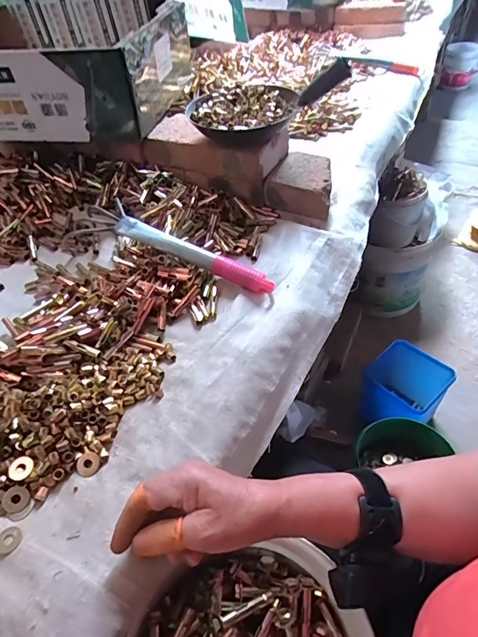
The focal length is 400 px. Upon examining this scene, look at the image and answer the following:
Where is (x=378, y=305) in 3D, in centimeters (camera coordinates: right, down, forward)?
(39.3, -3.7, 113.1)

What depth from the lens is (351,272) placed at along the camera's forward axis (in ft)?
1.904

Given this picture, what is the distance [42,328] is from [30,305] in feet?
0.290

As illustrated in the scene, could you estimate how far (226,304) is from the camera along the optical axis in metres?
0.518

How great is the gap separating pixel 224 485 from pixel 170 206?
451 mm

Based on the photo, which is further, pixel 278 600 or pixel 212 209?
pixel 212 209

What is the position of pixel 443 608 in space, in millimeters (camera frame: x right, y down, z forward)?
(131, 185, 257)

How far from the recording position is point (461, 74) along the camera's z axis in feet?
7.214

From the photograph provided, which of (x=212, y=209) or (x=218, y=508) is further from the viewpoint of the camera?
(x=212, y=209)

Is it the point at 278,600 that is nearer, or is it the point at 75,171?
the point at 278,600

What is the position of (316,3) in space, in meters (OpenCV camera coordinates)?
(0.256, -1.044, 1.332)

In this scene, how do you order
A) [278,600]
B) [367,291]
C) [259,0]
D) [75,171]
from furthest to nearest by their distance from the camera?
1. [259,0]
2. [367,291]
3. [75,171]
4. [278,600]

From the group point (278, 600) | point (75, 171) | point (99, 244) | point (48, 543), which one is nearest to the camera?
point (48, 543)

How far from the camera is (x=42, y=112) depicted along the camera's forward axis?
659mm

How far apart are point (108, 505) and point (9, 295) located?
350mm

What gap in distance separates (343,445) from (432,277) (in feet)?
2.161

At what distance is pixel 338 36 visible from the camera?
1216 mm

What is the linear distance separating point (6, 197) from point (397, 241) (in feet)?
2.861

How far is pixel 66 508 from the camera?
36.1 centimetres

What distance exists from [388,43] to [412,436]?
121.0 cm

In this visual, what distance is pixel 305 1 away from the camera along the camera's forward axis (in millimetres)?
1288

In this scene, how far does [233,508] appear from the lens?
310mm

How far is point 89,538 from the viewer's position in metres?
0.340
